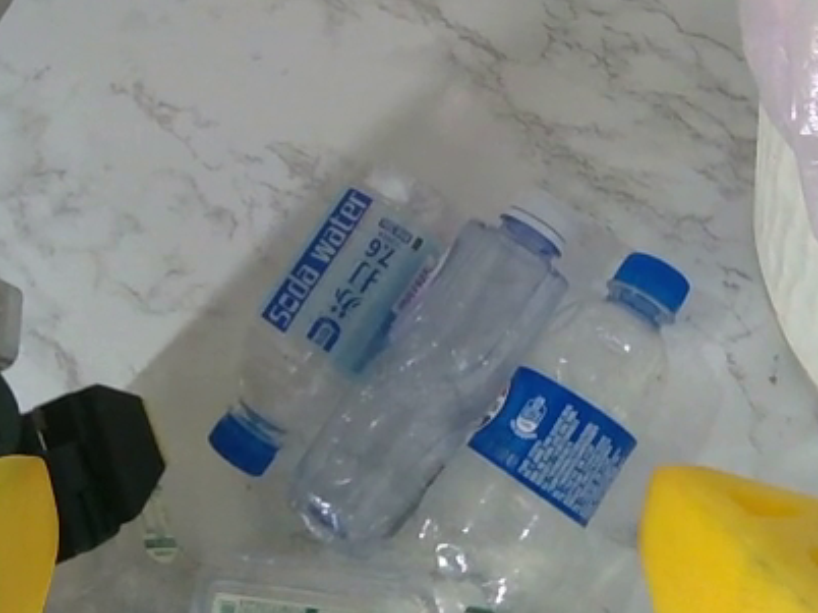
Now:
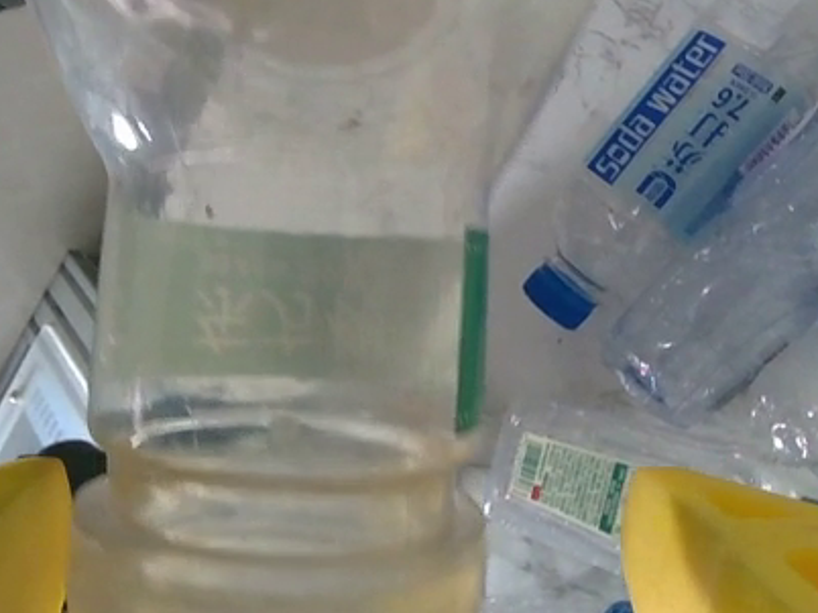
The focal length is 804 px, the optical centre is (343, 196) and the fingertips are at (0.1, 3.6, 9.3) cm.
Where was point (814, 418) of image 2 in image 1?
[469, 533]
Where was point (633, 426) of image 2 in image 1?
[320, 567]
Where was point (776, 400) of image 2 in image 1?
[438, 520]
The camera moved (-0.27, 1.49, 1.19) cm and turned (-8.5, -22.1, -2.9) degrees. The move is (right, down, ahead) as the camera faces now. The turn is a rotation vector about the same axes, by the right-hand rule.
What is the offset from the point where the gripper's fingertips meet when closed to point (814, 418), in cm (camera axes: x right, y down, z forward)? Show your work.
Match in image 1: (469, 533)
Lens distortion: small
Without the rotation = (469, 533) rotated by (8.5, 22.1, 2.9) degrees = (792, 450)
Parallax in y = 450 - 418 = 32 px
Pixels from centre = 450 - 196 = 254 px
Depth = (focal length * move down - pixels from centre * move ahead) / parallax = (804 * 1.49 - 254 * 1.19) / 32 = (1197.96 - 302.26) / 32 = 895.7 / 32 = 28.0 cm
Right of the camera ≈ 16.6 cm
Down from the camera ≈ 7.9 cm
Offset = (right, down, depth) - fingertips = (16.6, 7.9, 28.0) - (0.1, 3.6, 9.3) = (16.5, 4.3, 18.7) cm
Would the fingertips close on that exact spot? no
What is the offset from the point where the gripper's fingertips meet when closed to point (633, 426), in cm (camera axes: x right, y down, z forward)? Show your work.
Match in image 1: (320, 567)
Lens distortion: small
Without the rotation = (320, 567) rotated by (8.5, 22.1, 2.9) degrees = (619, 453)
Parallax in y = 453 - 426 = 27 px
Pixels from centre = 453 - 196 = 257 px
Depth = (focal length * move down - pixels from centre * move ahead) / parallax = (804 * 1.49 - 257 * 1.19) / 27 = (1197.96 - 305.83) / 27 = 892.13 / 27 = 33.0 cm
Right of the camera ≈ 12.1 cm
Down from the camera ≈ 9.6 cm
Offset = (right, down, depth) - fingertips = (12.1, 9.6, 33.0) - (0.1, 3.6, 9.3) = (12.0, 6.0, 23.7) cm
Would the fingertips close on that exact spot? no
